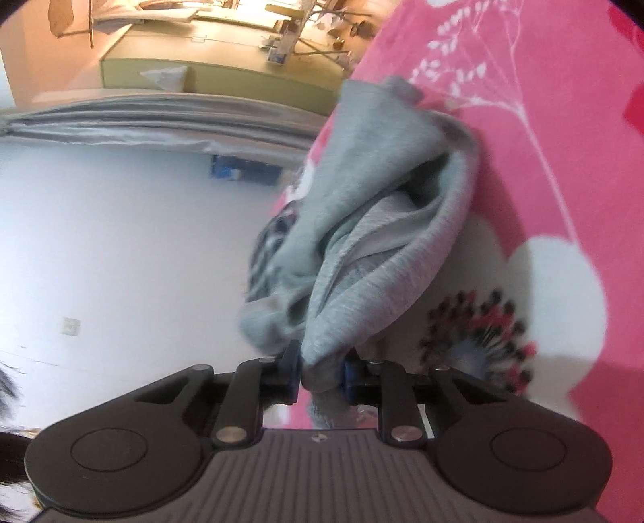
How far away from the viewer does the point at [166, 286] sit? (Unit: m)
approximately 1.33 m
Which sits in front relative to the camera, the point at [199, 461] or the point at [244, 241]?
the point at [199, 461]
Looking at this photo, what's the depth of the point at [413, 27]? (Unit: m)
approximately 0.28 m
